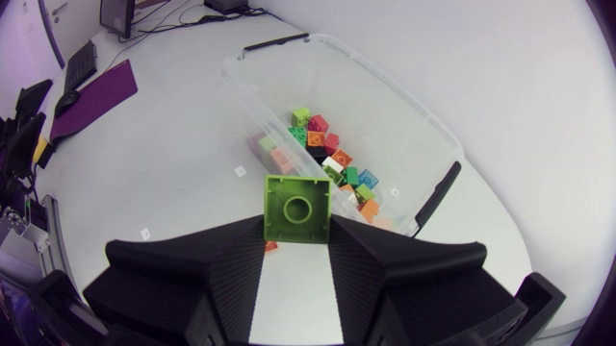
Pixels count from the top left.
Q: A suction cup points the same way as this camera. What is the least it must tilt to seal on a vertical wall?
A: 60 degrees
